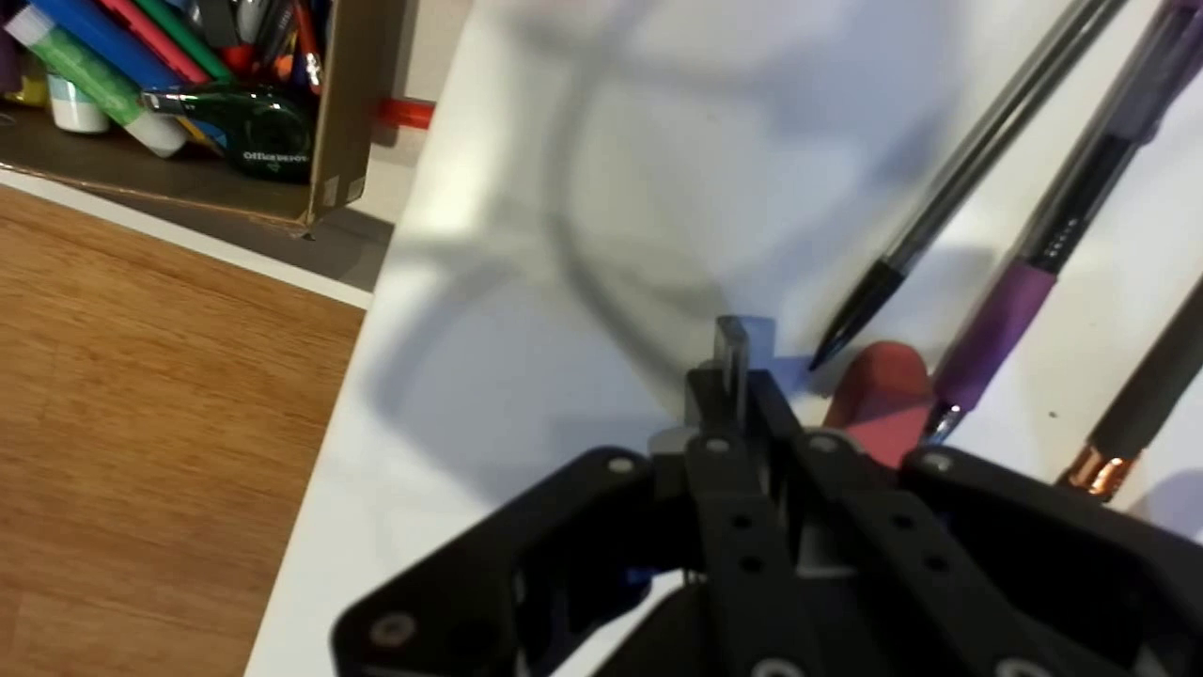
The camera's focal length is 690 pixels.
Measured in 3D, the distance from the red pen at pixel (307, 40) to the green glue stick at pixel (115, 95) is 3.9 in.
